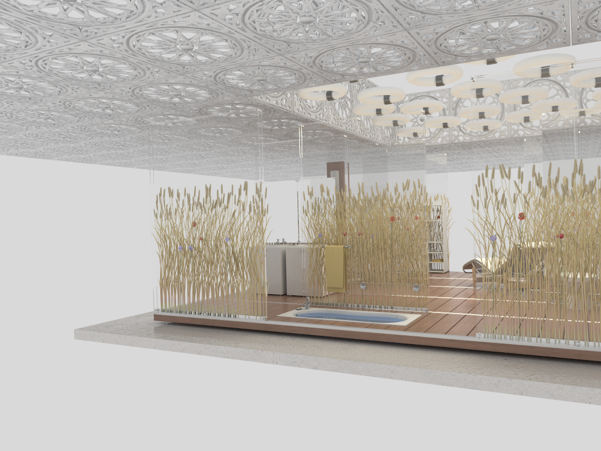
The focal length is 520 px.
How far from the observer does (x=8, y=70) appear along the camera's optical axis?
518cm

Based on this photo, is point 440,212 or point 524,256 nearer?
point 524,256

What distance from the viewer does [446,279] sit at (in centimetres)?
1005

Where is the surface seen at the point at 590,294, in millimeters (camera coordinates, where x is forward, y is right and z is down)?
(4721, 2632, 625)

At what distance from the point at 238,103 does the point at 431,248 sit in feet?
20.9

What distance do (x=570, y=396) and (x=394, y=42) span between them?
3.34 meters

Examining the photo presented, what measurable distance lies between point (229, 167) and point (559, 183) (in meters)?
3.75

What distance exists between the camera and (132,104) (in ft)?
22.6

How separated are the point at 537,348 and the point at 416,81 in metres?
3.71

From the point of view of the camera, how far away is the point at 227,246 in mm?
6614

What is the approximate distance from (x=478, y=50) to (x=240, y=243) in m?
3.47

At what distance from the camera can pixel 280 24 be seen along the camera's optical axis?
4170 mm

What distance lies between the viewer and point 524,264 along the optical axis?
4.98 m

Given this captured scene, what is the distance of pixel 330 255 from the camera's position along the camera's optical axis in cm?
722

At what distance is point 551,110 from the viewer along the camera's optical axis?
15.9ft

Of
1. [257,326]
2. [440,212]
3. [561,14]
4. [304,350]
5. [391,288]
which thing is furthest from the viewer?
[440,212]

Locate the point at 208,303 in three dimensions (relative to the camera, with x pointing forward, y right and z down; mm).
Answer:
(6780, -1204, 1021)

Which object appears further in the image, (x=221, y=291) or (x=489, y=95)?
(x=221, y=291)

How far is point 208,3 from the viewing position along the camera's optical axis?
3730 millimetres

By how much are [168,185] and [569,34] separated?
4.97m

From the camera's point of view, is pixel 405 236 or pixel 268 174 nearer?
pixel 405 236

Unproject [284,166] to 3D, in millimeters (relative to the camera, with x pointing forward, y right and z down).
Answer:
(9063, -271, -1027)

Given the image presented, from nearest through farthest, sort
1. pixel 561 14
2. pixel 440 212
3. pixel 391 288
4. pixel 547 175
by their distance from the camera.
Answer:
pixel 561 14 < pixel 547 175 < pixel 391 288 < pixel 440 212
